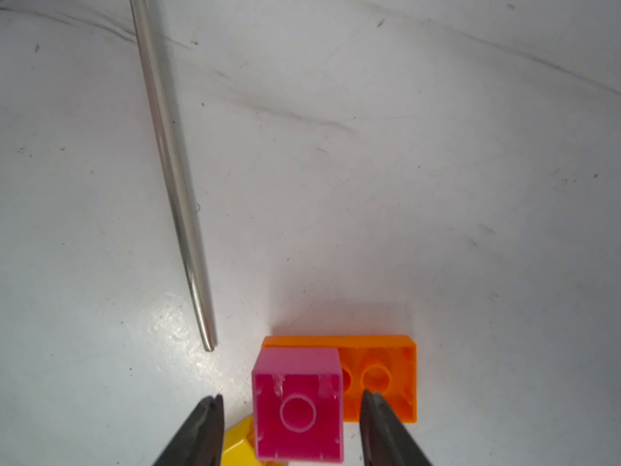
> Estimate how far point (254, 90) lies from point (204, 159) in the physical scene. Report lengths in cm.
3.6 cm
> Estimate how far point (368, 197) lies from point (294, 213) in the physical scene. Report lengths in cm.
3.4 cm
> Estimate how far point (413, 280) lies from point (189, 328) in the physical scene. Report lengths in cm.
10.7 cm
> Estimate the distance between the camera and point (189, 328). Report lengths in cm.
14.1 cm
